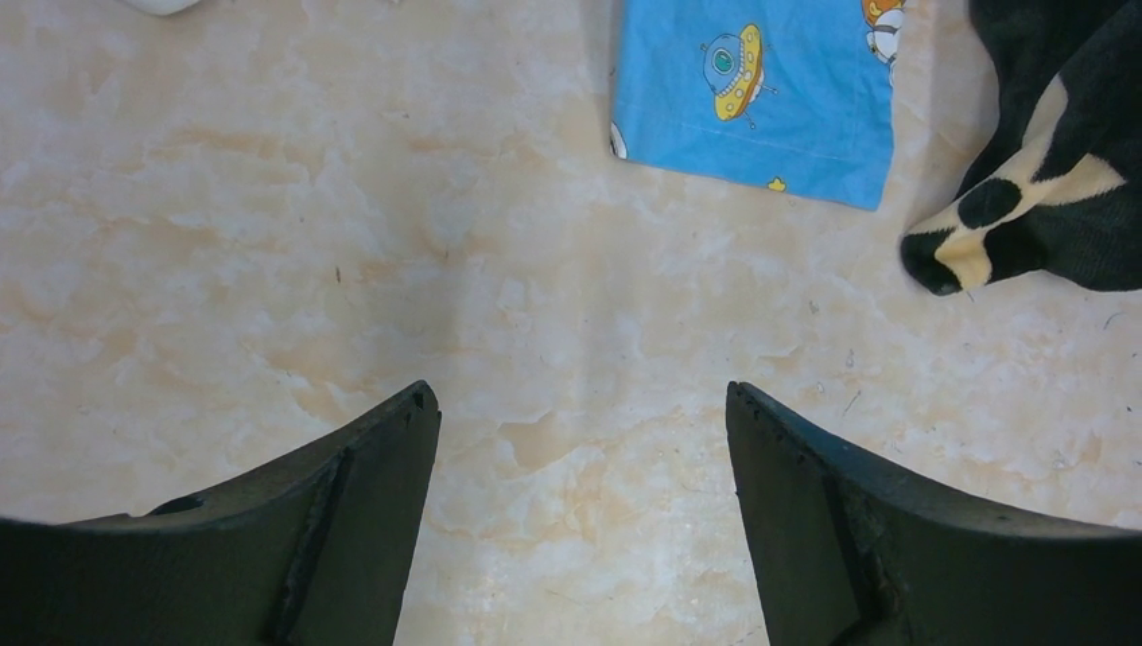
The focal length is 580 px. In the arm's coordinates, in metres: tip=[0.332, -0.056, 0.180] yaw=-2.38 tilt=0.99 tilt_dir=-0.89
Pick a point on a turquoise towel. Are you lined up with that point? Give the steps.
Turquoise towel: pixel (754, 77)
Where the gripper would land if lowered vertically: (541, 393)
Error right in the picture: about 0.120 m
Error up in the picture: about 0.181 m
Picture right, in the arm's axes = (cos(yaw), sin(yaw)) = (cos(-2.38), sin(-2.38)) = (-0.724, -0.690)
Picture up, in the arm's axes = (-sin(yaw), cos(yaw)) = (0.690, -0.724)
Move = error right * picture right + error up * picture up = 0.120 * (-0.724, -0.690) + 0.181 * (0.690, -0.724) = (0.038, -0.214) m
Target = tip + move = (0.332, -0.056) + (0.038, -0.214) = (0.370, -0.270) m
Length of the move = sqrt(0.038^2 + (-0.214)^2) = 0.217 m
Lined up (within 0.02 m)? 0.217 >= 0.02, so no
